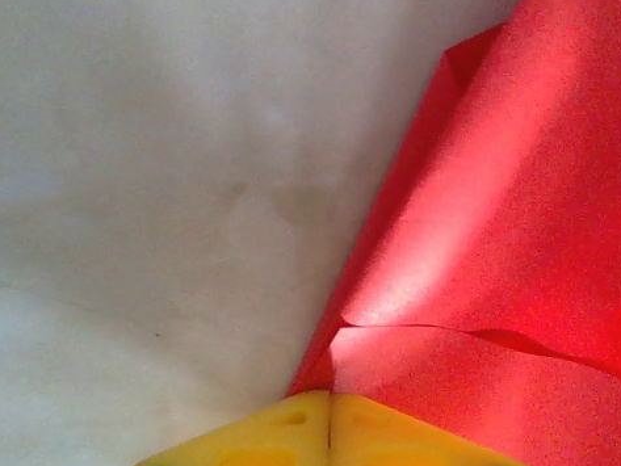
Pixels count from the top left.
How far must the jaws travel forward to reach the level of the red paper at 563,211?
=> 0.4 inches.
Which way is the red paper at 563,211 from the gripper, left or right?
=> Right.
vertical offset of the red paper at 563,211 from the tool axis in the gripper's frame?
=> 1.5 inches up.
